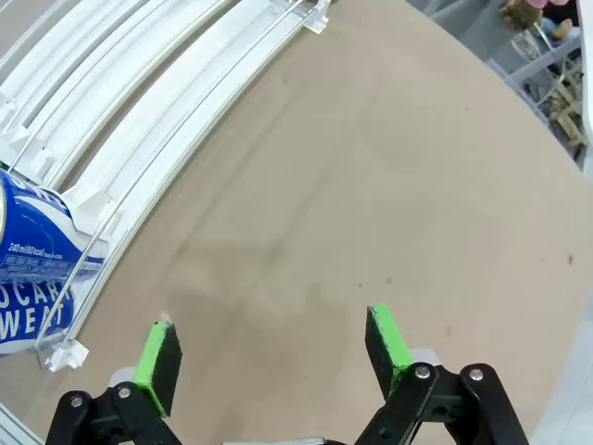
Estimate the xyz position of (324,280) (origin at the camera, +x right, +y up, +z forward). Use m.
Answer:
(0.022, -0.040, 0.261)

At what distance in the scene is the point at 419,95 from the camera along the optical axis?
0.307 m

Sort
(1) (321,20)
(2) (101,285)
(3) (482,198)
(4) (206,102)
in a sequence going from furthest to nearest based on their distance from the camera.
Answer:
(3) (482,198) > (1) (321,20) > (4) (206,102) > (2) (101,285)

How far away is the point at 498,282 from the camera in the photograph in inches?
11.90

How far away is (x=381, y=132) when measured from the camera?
0.954ft

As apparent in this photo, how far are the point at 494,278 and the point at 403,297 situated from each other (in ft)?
0.374

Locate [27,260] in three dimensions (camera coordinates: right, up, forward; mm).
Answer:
(-128, -14, 123)

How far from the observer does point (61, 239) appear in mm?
152

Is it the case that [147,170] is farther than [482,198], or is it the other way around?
[482,198]

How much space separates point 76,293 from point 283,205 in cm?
17.4

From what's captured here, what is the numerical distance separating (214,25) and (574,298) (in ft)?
1.745

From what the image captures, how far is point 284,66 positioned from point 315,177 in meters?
0.108

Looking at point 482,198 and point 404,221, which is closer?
point 404,221

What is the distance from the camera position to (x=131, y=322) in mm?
225

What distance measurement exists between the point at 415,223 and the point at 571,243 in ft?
0.876

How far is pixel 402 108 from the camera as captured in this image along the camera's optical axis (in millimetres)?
300

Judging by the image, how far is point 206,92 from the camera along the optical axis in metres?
0.254

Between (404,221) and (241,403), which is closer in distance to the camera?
(241,403)

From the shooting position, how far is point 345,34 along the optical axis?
29.9 cm

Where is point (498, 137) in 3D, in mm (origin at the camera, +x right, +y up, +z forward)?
(232, 106, 328)

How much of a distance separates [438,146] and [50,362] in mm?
377

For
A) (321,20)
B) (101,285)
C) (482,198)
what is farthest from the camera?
(482,198)

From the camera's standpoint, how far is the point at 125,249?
0.759 feet
